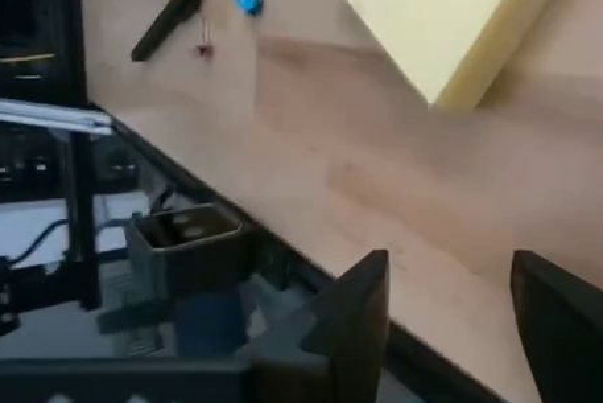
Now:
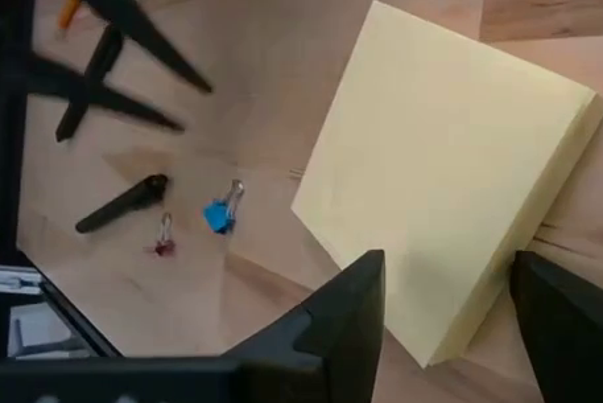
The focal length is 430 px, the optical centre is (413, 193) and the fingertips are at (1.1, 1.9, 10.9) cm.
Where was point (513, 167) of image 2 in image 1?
out of view
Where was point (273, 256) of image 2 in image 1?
[299, 25]
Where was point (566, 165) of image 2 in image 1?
out of view
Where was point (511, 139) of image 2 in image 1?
out of view
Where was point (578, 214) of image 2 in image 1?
out of view
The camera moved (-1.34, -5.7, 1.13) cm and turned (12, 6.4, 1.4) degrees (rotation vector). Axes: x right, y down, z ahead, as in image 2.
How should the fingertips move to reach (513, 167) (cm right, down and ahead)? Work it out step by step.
Same point in image 1: out of view, so can't triangulate
Depth ≈ 9.6 cm
Right of the camera = (x − centre x) × depth / focal length = (513 − 413) × 9.6 / 430 = 2.2 cm
Down from the camera = (y − centre y) × depth / focal length = (167 − 193) × 9.6 / 430 = -0.6 cm
From the fingertips = (right, down, depth) − fingertips = (2.2, -0.6, 9.6) − (1.1, 1.9, 10.9) = (1.1, -2.5, -1.3) cm
Between the fingers? no
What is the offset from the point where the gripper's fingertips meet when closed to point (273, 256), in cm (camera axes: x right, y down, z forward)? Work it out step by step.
Same point in image 1: (299, 25)
Lens distortion: small
Without the rotation = (299, 25) rotated by (-12, -6.4, -1.4) degrees = (251, 122)
Parallax in y = 122 − 256 = -134 px
Pixels from centre = 122 − 193 = -71 px
Depth = (focal length × move down − pixels from centre × move ahead) / parallax = (430 × (-5.7) − (-71) × 1.13) / (-134) = (-2451 − (-80.23)) / (-134) = -2370.77 / (-134) = 17.7 cm
Right of the camera = (x − centre x) × depth / focal length = (273 − 413) × 17.7 / 430 = -5.8 cm
Down from the camera = (y − centre y) × depth / focal length = (256 − 193) × 17.7 / 430 = 2.6 cm
From the fingertips = (right, down, depth) − fingertips = (-5.8, 2.6, 17.7) − (1.1, 1.9, 10.9) = (-6.9, 0.7, 6.8) cm
Between the fingers? no
